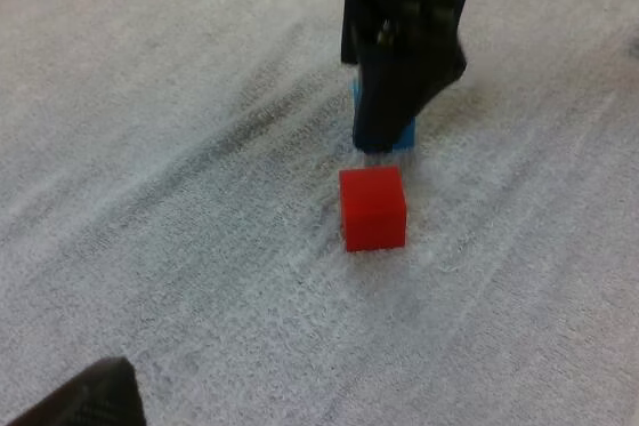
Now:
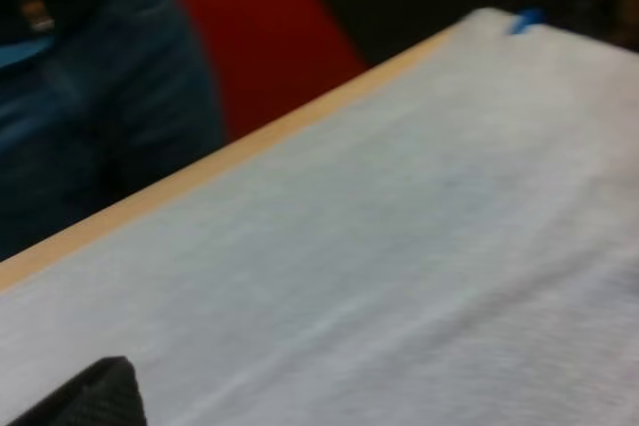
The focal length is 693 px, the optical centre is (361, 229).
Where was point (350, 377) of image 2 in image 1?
[52, 255]
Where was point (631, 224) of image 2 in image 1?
[325, 69]
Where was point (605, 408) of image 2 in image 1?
[309, 235]
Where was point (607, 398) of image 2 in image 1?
[311, 226]
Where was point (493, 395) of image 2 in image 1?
[205, 244]
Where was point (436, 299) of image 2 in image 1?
[140, 164]
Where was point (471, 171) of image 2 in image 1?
[167, 34]
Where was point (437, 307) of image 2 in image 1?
[142, 172]
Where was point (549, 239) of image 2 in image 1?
[250, 92]
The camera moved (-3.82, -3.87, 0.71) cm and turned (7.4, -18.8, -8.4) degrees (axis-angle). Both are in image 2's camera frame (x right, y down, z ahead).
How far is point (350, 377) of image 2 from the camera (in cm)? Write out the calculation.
Same point in image 1: (52, 255)
Lens distortion: small
With the camera's turn undone = (52, 255) rotated by (-7.4, 18.8, 8.4) degrees = (289, 314)
Parallax in y = 314 - 377 = -63 px
Pixels from centre = 314 - 229 = 85 px
Depth = (focal length * move down - pixels from centre * move ahead) / parallax = (693 * (-3.87) - 85 * 0.71) / (-63) = (-2681.91 - 60.35) / (-63) = -2742.26 / (-63) = 43.5 cm
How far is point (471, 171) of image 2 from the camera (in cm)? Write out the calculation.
Same point in image 1: (167, 34)
Lens distortion: small
With the camera's turn undone = (167, 34) rotated by (-7.4, 18.8, 8.4) degrees = (423, 124)
Parallax in x = 423 - 471 = -48 px
Pixels from centre = 423 - 361 = 62 px
Depth = (focal length * move right - pixels from centre * move ahead) / parallax = (693 * (-3.82) - 62 * 0.71) / (-48) = (-2647.26 - 44.02) / (-48) = -2691.28 / (-48) = 56.1 cm
